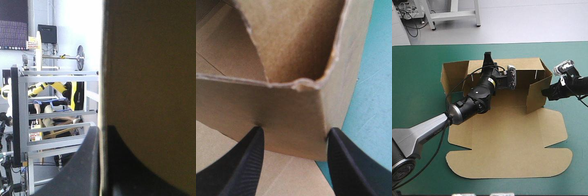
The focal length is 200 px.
[request] Where along the depth axis is point x=89, y=23, counting from the camera (m)? Use a full sentence.
[reply] The distance from the camera to point x=89, y=23 comes out to 3.04 m.
[request] what depth is point x=42, y=16 at
Answer in m. Tell me briefly.
[reply] The image puts point x=42, y=16 at a depth of 5.23 m.
[request] what is the distance from camera to point x=21, y=29 minus the distance to point x=46, y=125
Answer in m. Use a full sentence.
[reply] Taking point x=46, y=125 as the reference, point x=21, y=29 is farther away by 1.42 m.
[request] Compared to point x=32, y=95, how much farther from the lens is point x=19, y=37 (m)? Use a full sentence.
[reply] From the viewpoint, point x=19, y=37 is farther than point x=32, y=95 by approximately 1.87 m.
[request] Quick one: depth of point x=60, y=145 (m)? Tell me briefly.
[reply] The camera depth at point x=60, y=145 is 1.82 m.
[request] distance between point x=42, y=16 and point x=19, y=37 (m)? Tell me briefly.
[reply] The Euclidean distance from point x=42, y=16 to point x=19, y=37 measures 0.81 m.
